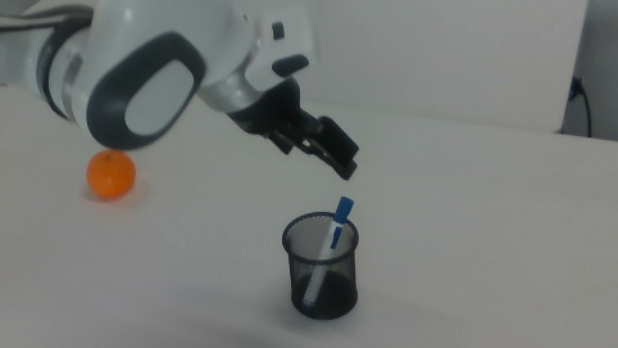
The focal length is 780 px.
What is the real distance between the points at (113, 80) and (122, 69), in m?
0.011
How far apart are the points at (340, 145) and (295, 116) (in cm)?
5.3
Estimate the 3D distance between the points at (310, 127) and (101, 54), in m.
0.236
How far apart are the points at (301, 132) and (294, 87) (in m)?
0.046
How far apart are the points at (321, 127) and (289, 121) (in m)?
0.032
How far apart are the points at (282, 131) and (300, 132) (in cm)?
2.4
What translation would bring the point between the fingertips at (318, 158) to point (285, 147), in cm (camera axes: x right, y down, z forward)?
-3.4, -1.2, 2.5
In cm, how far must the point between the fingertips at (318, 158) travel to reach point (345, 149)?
8.5
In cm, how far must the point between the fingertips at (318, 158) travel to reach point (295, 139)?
8.6
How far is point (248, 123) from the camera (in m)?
0.752
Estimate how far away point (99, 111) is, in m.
0.623
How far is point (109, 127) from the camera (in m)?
0.629
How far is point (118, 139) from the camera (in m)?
0.639
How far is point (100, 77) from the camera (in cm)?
61.8
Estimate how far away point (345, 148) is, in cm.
77.9
